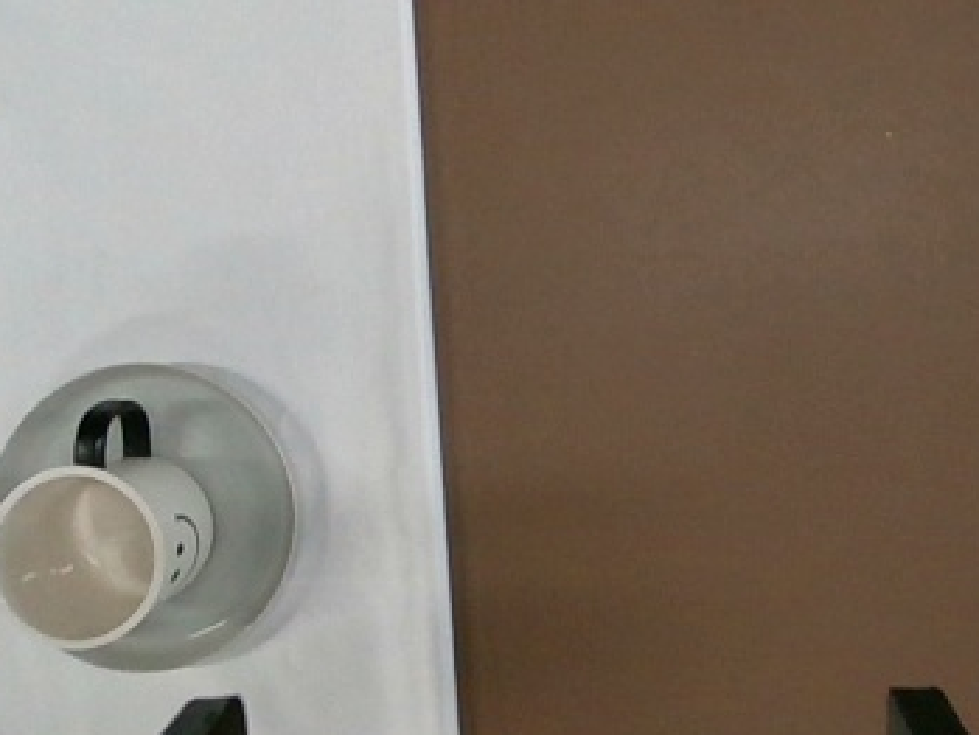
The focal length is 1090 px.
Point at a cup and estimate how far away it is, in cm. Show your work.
Location: (102, 537)
Endpoints: (39, 471), (166, 598)
Size in pixels = √((166 − 39)² + (598 − 471)²) = 180 px
Actual size ≈ 9.7 cm
Depth = focal length × actual size ÷ size in pixels = 1090 × 9.7 ÷ 180 = 58.7 cm
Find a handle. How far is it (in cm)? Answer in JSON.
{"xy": [113, 410], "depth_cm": 62.7}
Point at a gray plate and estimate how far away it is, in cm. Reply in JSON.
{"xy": [206, 430], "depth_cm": 65.4}
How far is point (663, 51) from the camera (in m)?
0.659
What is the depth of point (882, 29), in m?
0.659
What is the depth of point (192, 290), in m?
0.659
